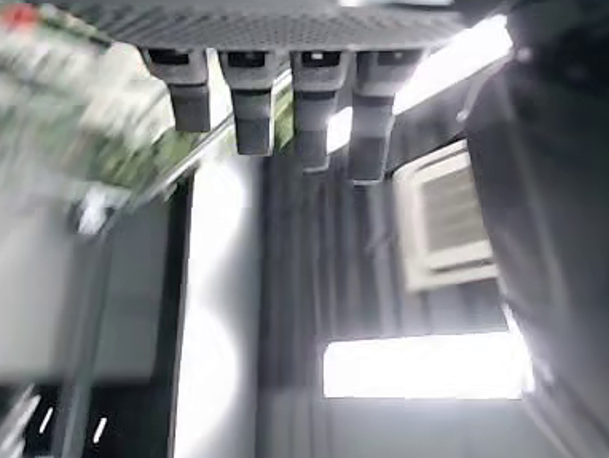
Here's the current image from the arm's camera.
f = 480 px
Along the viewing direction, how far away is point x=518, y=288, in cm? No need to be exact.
About 8 centimeters from the camera.
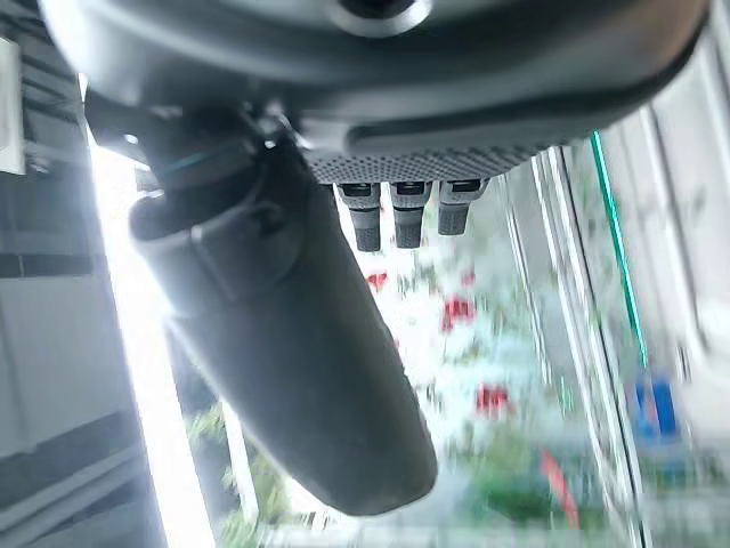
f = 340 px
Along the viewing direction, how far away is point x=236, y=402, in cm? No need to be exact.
About 7 centimeters from the camera.
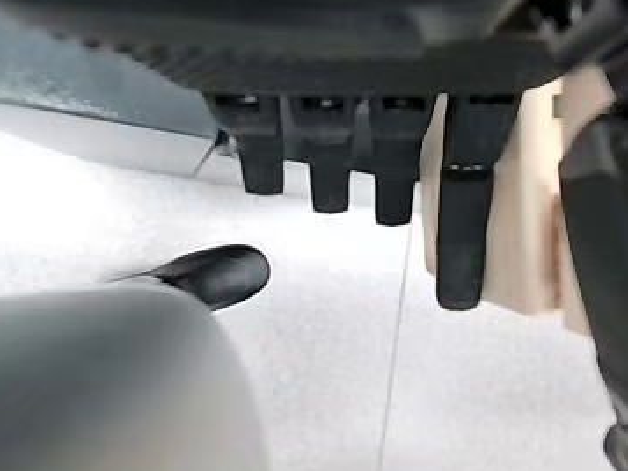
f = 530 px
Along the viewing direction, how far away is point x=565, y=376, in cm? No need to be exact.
About 68 centimeters from the camera.
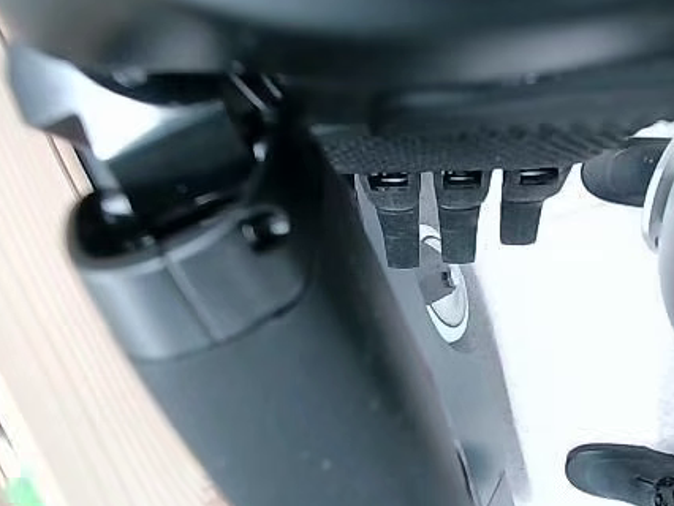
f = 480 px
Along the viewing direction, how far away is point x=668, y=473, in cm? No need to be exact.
About 48 centimeters from the camera.
